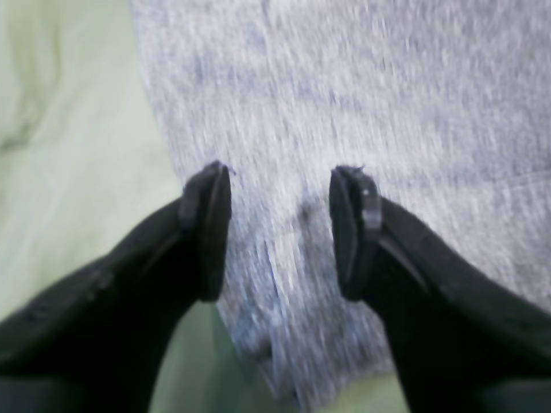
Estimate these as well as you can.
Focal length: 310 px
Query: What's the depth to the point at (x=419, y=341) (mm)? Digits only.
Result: 68
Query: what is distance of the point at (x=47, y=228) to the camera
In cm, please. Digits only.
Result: 18.0
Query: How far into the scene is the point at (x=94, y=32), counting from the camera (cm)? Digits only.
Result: 19.6
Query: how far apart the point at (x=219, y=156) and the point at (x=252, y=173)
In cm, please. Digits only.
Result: 2.2
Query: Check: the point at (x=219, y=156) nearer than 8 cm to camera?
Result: No
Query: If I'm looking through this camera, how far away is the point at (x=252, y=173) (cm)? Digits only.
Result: 17.6
